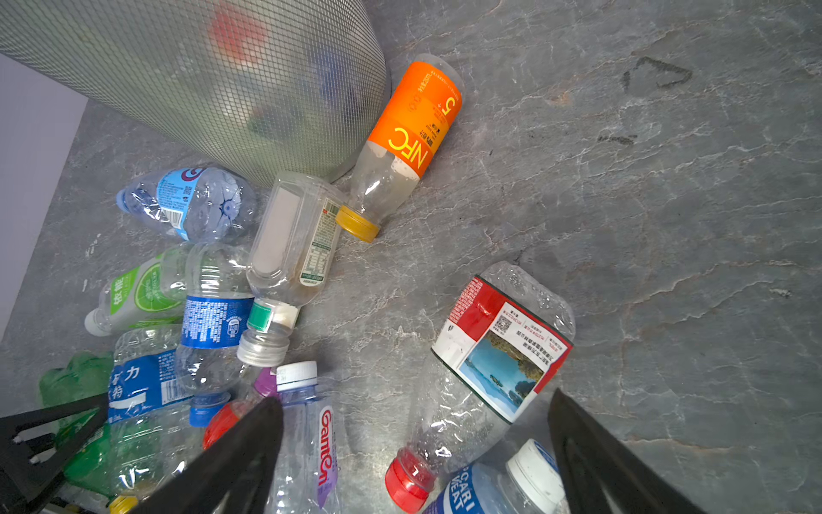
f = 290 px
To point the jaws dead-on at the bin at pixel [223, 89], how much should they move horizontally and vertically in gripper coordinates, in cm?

12.6 left, then 8.9 up

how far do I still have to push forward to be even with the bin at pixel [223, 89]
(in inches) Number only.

6.2

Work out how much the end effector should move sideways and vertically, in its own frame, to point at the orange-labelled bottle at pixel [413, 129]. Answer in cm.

0.2 right, then 6.2 up

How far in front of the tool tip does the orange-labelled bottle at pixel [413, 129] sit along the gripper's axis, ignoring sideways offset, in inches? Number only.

7.7

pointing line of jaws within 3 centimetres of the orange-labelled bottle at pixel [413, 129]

no

